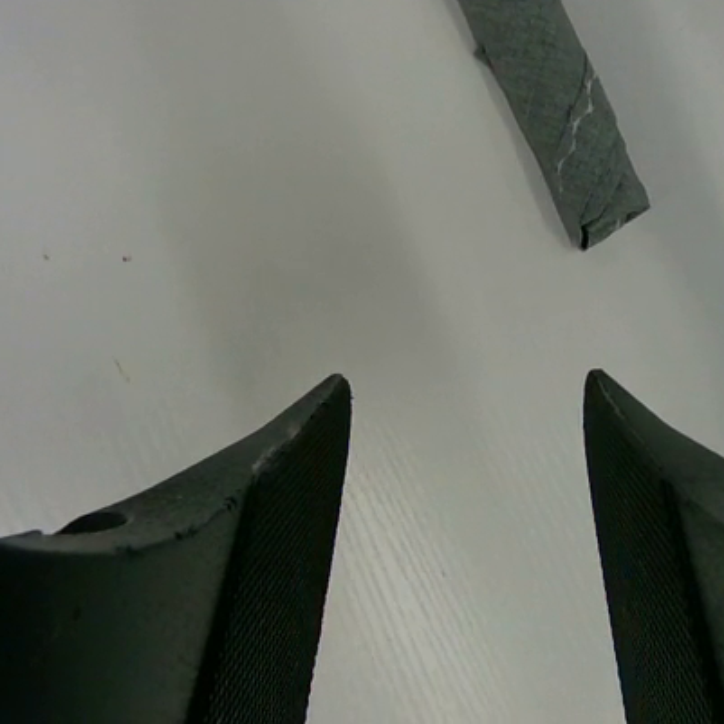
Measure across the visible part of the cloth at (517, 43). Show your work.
Actual span ≈ 4.9 cm
Edges: (483, 58), (569, 22)
Span in the image = sqrt((569 - 483)^2 + (58 - 22)^2) = 93 px
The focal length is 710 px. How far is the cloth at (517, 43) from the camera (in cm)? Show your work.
Distance from the camera = focal length * actual span / span in the image = 710 * 4.9 / 93 = 37.4 cm
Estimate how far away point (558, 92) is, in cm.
36.6
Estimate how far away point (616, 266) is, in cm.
39.9
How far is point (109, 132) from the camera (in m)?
0.300
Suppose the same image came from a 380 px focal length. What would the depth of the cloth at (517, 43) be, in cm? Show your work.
Distance from the camera = focal length * actual span / span in the image = 380 * 4.9 / 93 = 20.0 cm
